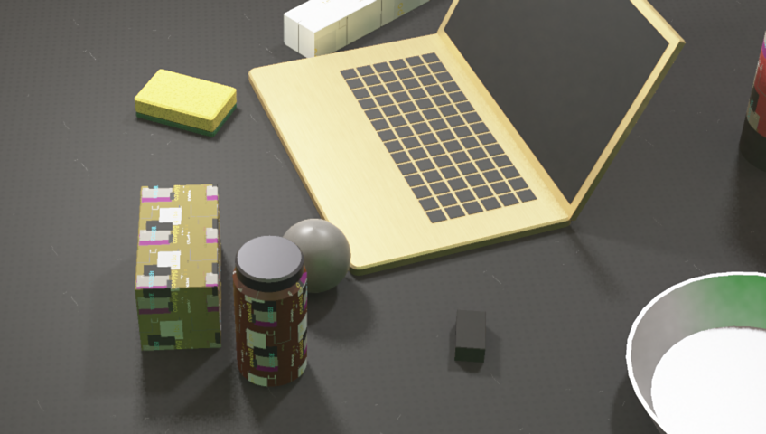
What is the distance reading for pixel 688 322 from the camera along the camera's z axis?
1.302 m

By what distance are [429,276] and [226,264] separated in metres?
0.189

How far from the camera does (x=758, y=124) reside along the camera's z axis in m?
1.470

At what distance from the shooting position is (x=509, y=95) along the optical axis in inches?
59.61

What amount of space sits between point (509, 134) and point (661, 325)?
308 mm

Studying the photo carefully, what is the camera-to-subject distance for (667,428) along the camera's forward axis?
4.009ft

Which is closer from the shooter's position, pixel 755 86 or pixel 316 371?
pixel 316 371

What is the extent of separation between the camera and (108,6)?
1.684m

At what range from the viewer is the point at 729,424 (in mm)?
1227

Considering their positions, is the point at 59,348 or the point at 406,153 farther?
the point at 406,153

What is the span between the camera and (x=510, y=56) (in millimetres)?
1520

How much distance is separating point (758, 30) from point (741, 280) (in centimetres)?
48.1

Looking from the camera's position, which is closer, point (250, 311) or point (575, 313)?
point (250, 311)

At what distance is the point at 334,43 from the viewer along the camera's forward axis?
1.622 meters

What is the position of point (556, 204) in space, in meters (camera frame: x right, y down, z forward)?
(0.169, -0.012, 1.423)

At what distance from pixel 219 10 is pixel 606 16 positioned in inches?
19.50

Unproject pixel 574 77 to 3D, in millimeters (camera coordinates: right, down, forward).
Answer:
(186, -136, 1429)
